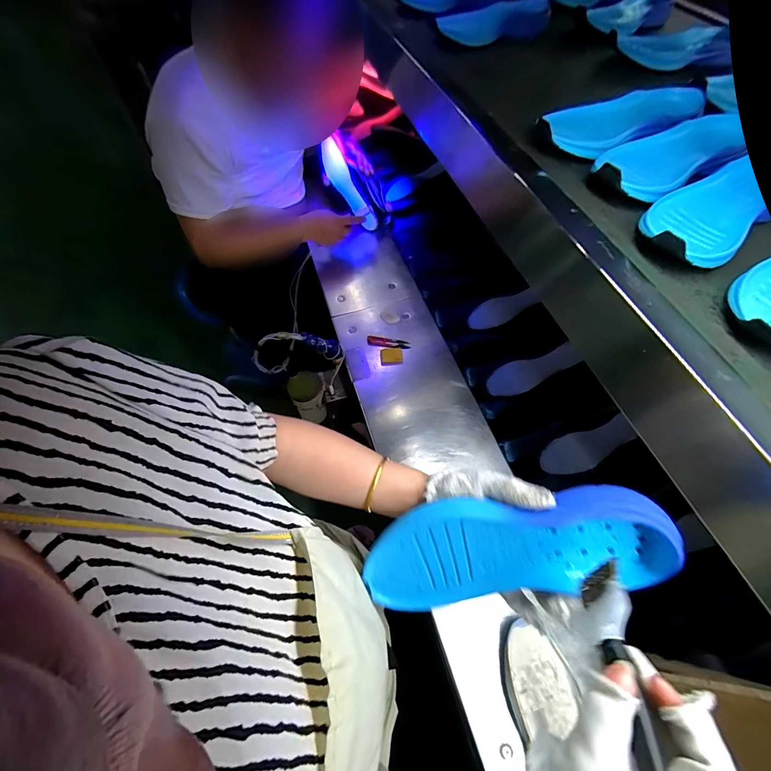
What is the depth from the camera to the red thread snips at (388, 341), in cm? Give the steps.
Edge pixels: (366, 339), (410, 346)
Physical size across the line of sight ≈ 10.4 cm
Size in the image = √((410 - 366)² + (346 - 339)²) = 45 px
Focal length ≈ 360 px
Distance = focal length · physical size / size in the image = 360 · 10.4 / 45 = 83.2 cm
